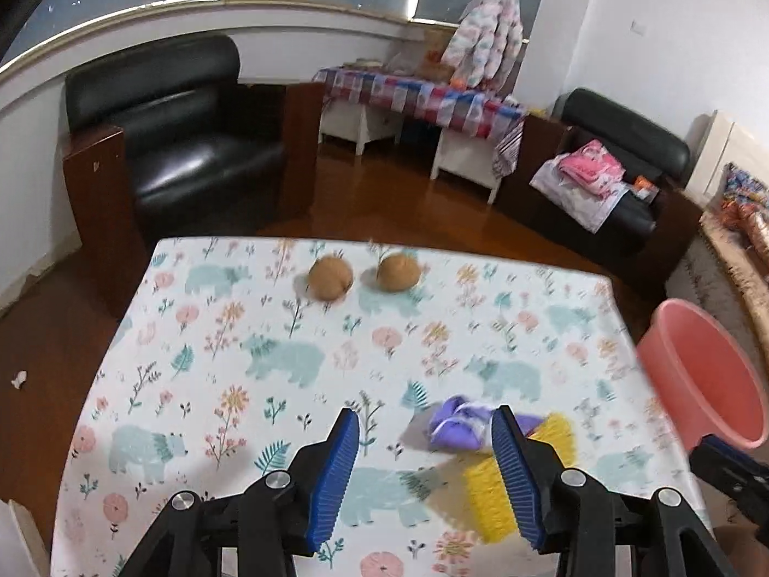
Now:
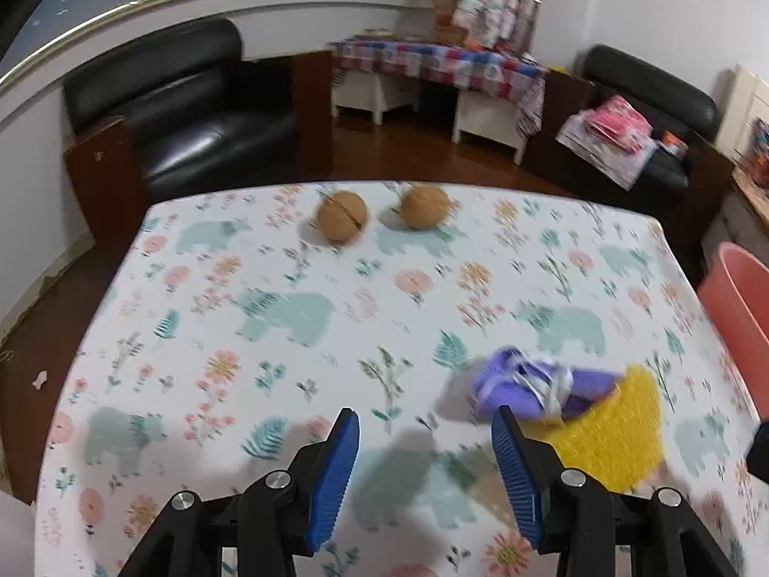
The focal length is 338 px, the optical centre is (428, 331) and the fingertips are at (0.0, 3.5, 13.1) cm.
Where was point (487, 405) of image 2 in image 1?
[438, 439]
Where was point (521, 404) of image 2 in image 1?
[464, 439]
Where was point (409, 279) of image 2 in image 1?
[384, 335]
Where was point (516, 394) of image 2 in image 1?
[460, 431]
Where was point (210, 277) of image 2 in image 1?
[218, 319]
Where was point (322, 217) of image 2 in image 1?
[314, 276]
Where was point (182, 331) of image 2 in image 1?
[197, 365]
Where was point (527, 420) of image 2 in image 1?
[468, 451]
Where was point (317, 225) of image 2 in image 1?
[309, 282]
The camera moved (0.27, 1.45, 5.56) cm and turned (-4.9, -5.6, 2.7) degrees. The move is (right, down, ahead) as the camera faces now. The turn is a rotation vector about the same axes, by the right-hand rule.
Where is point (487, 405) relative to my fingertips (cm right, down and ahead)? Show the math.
Match in image 1: (438, 439)
Lens distortion: small
With the camera's turn undone = (438, 439) rotated by (4.9, 5.6, -2.7) degrees = (475, 407)
Parallax in x = 475 - 487 = -12 px
Pixels from centre = 475 - 428 = 47 px
Depth = (focal length * move right - pixels from centre * move ahead) / parallax = (338 * 0.27 - 47 * 5.56) / (-12) = (91.26 - 261.32) / (-12) = -170.06 / (-12) = 14.2 cm
Right of the camera = (x - centre x) * depth / focal length = (487 - 428) * 14.2 / 338 = 2.5 cm
Down from the camera = (y - centre y) * depth / focal length = (405 - 331) * 14.2 / 338 = 3.1 cm
Offset = (right, down, depth) - fingertips = (2.5, 3.1, 14.2) - (0.0, 3.5, 13.1) = (2.5, -0.4, 1.1) cm
Is that point where the fingertips would close? maybe
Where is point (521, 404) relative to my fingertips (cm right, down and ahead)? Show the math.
Match in image 1: (464, 439)
Lens distortion: too large to triangulate
Estimated depth ≈ 14.6 cm
Right of the camera ≈ 4.2 cm
Down from the camera ≈ 3.3 cm
Offset = (right, down, depth) - fingertips = (4.2, 3.3, 14.6) - (0.0, 3.5, 13.1) = (4.2, -0.2, 1.5) cm
Is that point where the fingertips would close? maybe
